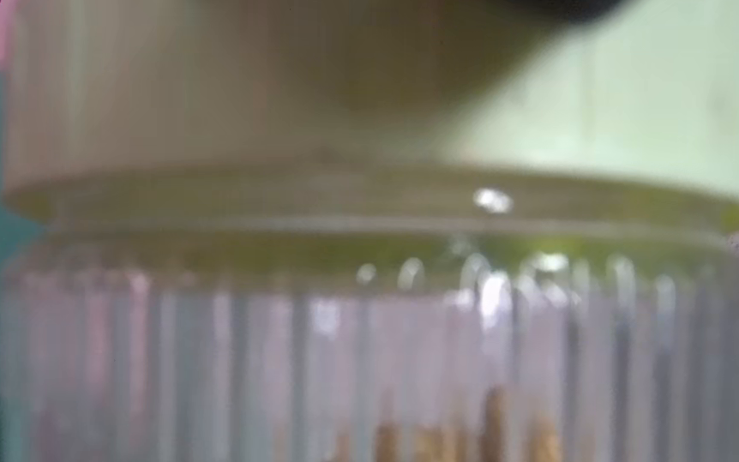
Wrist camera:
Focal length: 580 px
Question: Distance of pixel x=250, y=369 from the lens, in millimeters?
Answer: 52

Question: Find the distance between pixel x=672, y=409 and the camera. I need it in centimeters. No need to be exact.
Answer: 6

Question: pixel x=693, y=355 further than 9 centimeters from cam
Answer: No.

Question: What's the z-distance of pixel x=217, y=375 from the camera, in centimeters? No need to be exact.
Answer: 5

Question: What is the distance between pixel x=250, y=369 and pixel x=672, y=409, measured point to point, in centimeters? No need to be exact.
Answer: 4

